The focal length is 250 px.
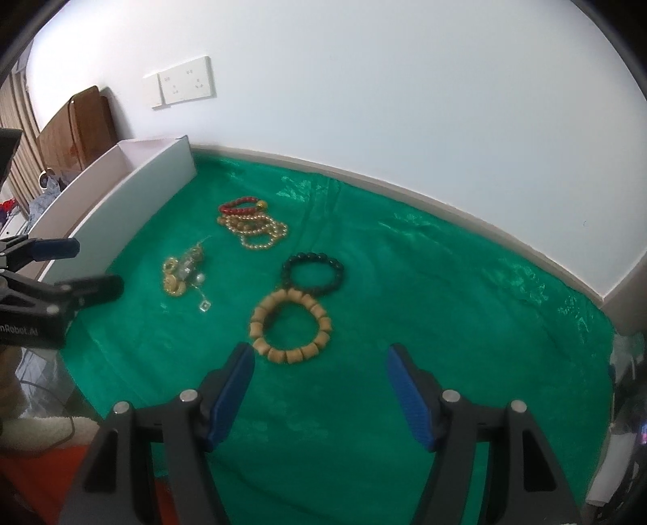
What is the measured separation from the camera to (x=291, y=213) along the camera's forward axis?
382 millimetres

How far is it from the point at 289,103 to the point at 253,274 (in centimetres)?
27.5

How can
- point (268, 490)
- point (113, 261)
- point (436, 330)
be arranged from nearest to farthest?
point (268, 490), point (436, 330), point (113, 261)

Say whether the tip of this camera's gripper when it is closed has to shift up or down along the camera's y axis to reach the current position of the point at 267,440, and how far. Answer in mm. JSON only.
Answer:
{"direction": "down", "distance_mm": 123}

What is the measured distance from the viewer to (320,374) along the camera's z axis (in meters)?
0.25

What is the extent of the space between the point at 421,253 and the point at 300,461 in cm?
30.9

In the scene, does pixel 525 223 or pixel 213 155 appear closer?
pixel 525 223

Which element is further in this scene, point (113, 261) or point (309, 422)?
point (113, 261)

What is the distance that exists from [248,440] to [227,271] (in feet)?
0.70

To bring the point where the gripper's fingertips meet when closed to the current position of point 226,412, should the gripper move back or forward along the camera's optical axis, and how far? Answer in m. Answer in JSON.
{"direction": "back", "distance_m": 0.056}

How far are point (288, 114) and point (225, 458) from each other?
1.559ft

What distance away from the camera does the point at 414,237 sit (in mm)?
352

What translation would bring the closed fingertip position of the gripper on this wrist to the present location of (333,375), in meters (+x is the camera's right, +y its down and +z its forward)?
(0.014, 0.064, 0.118)

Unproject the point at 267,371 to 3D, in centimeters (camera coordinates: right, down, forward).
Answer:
(-5.5, 9.7, 24.7)

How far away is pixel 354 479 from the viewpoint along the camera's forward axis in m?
0.18

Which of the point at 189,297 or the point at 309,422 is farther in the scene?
the point at 189,297

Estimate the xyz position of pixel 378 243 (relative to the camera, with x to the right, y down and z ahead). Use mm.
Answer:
(85, -52, 349)

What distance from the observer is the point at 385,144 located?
1.043ft

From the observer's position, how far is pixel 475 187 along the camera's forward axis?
0.30 m

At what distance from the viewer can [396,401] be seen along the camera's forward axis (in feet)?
0.76

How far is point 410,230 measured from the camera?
13.95 inches

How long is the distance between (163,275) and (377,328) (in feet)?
0.99

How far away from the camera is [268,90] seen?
12.31 inches

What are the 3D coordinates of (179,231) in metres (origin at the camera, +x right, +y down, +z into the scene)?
(-0.233, -0.080, 0.362)

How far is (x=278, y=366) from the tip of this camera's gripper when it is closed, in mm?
140

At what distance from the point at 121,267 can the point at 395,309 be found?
1.399ft

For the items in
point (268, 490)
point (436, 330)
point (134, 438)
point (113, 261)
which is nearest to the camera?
point (134, 438)
